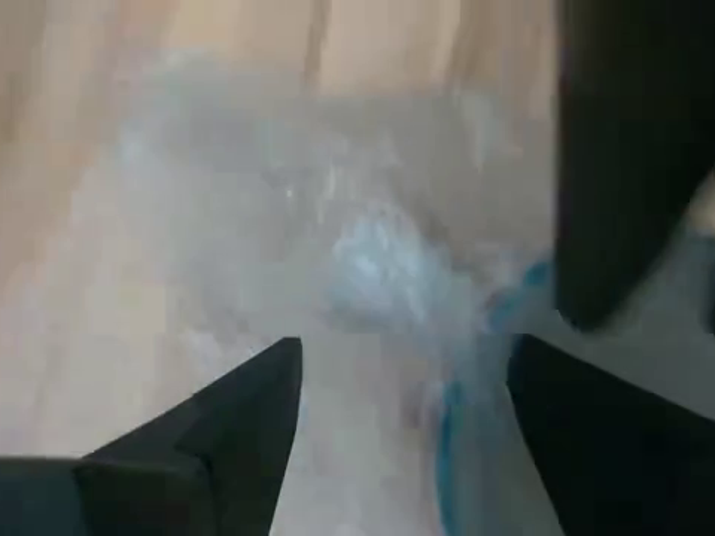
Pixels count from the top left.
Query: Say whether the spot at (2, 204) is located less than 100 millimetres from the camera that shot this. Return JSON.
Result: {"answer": false}
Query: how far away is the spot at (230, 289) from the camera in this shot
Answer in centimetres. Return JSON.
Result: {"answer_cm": 18.8}
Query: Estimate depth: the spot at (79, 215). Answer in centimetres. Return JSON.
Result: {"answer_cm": 18.5}
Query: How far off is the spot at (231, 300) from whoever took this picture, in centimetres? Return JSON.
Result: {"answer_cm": 18.8}
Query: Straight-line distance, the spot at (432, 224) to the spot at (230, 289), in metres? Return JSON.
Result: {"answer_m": 0.085}
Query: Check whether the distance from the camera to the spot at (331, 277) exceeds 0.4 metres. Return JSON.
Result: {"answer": false}
